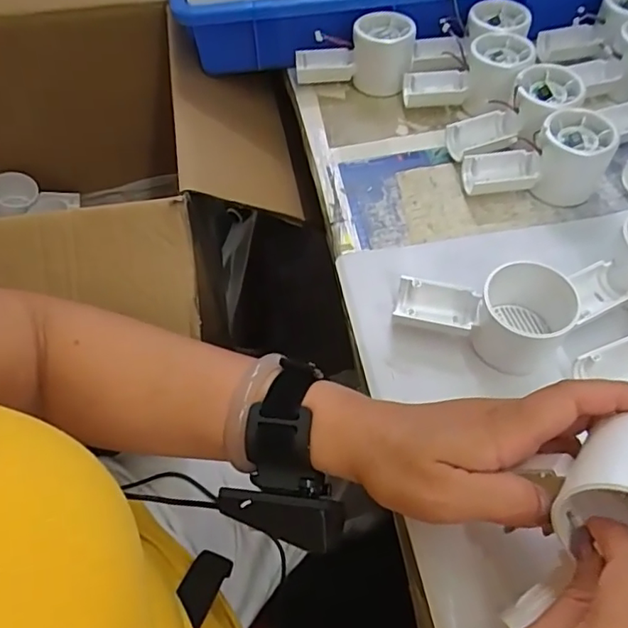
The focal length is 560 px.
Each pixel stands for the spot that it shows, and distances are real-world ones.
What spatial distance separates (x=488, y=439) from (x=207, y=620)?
0.229 m

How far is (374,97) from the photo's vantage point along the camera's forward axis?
1.843 feet

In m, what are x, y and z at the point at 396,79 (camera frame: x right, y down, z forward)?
(0.081, -0.232, 0.549)

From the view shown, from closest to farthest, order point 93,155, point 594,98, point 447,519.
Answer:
point 447,519 < point 594,98 < point 93,155

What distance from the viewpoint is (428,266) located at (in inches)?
17.36

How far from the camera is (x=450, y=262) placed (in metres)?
0.441

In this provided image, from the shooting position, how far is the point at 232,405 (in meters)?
0.314

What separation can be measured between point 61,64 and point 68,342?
492mm

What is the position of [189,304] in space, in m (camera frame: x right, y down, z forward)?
(-0.103, -0.008, 0.461)

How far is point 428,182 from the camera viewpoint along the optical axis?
486mm

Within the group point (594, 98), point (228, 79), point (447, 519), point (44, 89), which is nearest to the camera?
point (447, 519)

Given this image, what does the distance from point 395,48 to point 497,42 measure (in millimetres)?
94

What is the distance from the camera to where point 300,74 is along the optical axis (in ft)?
1.799

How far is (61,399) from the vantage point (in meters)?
0.306

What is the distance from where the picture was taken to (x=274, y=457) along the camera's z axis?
1.009ft

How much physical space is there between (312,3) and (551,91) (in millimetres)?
235

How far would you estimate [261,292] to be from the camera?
3.208ft

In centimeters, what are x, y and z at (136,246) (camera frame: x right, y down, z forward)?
(-14.5, -5.6, 45.6)

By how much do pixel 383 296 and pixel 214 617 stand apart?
249 millimetres

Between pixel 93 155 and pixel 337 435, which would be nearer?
pixel 337 435

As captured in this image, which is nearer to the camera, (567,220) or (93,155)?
(567,220)

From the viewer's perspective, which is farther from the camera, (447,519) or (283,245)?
(283,245)

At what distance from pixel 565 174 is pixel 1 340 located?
1.374 ft
